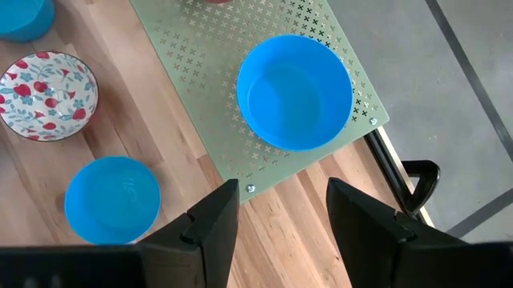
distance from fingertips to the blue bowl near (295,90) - 21.2 cm.
